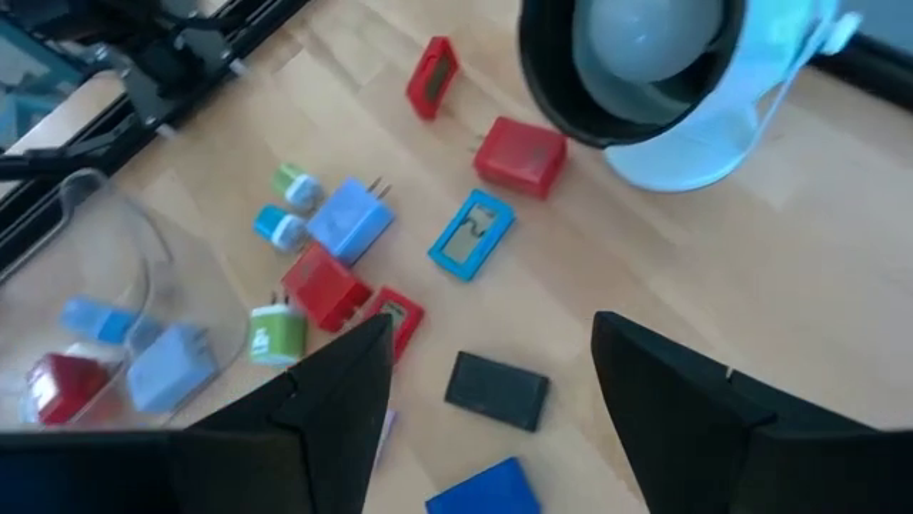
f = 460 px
Within the camera frame, is the blue block @ (173, 369) situated up or down from the red block @ (521, 154)?
down

If I jog the gripper right, will it be heading toward the red block @ (521, 154)? Reply YES or NO.
YES

To get to the red block @ (521, 154) in this view, which way must the blue block @ (173, 369) slide, left or right?
right

do the fingertips undershoot the red block @ (521, 154) when the gripper goes 30 centimeters forward? Reply YES or NO.
NO

